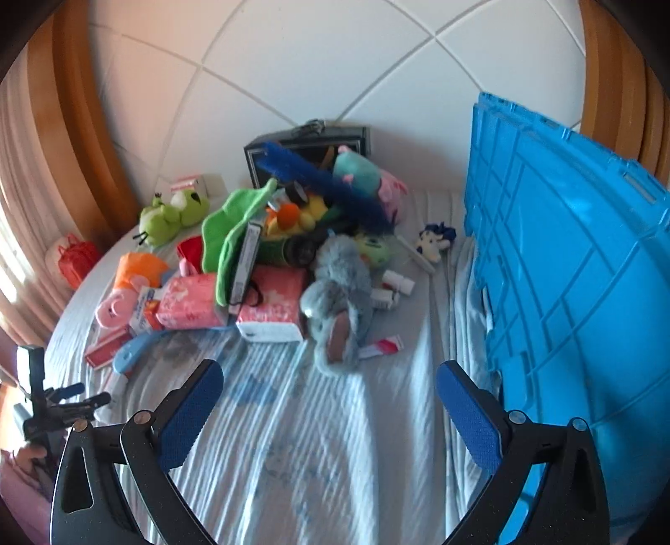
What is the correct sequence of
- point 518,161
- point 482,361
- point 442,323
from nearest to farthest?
point 518,161 → point 482,361 → point 442,323

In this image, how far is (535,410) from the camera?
0.122 metres

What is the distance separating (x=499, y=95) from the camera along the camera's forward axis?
404 mm

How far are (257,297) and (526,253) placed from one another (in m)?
0.328

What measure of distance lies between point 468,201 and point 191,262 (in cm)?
48.5

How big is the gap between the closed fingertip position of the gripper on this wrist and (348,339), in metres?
0.189

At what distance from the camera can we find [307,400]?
0.304m

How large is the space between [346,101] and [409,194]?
0.289m

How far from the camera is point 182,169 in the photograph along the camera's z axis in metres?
0.693

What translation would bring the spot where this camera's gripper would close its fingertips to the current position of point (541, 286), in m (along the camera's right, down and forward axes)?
(0.157, -0.037, 0.016)

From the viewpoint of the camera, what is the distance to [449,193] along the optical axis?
61.8 cm

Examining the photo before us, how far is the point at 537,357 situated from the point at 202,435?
37.7 cm

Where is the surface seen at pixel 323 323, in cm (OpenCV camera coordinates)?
(-0.8, 4.7, 32.5)

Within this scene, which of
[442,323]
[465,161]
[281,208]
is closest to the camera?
[442,323]

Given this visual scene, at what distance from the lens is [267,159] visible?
1.542 feet

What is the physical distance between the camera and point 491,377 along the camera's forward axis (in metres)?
0.272

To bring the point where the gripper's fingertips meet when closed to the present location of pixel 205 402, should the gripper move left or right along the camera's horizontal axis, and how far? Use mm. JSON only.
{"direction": "left", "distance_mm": 51}

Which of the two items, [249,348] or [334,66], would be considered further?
[334,66]

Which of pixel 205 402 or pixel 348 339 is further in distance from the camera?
pixel 348 339

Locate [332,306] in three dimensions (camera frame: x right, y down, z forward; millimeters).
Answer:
(3, 25, 323)

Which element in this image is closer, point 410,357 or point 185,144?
point 410,357

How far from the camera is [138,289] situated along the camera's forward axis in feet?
1.320

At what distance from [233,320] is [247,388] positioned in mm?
111

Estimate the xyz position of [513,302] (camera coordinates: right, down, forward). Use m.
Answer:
(0.167, 0.015, 0.191)

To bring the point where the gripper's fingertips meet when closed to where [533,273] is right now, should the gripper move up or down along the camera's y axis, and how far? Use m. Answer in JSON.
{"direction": "up", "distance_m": 0.047}

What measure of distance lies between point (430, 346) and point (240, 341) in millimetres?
276

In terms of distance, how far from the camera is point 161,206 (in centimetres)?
52.8
